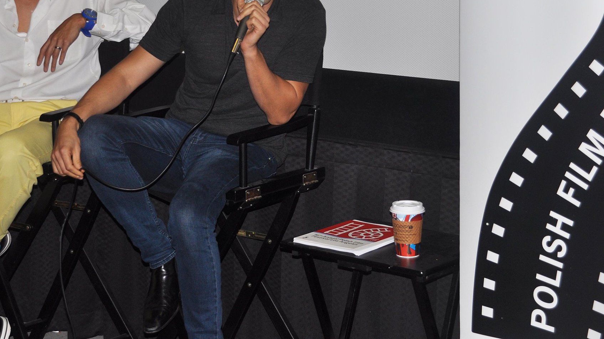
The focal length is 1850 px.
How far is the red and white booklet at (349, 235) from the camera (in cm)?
412.7
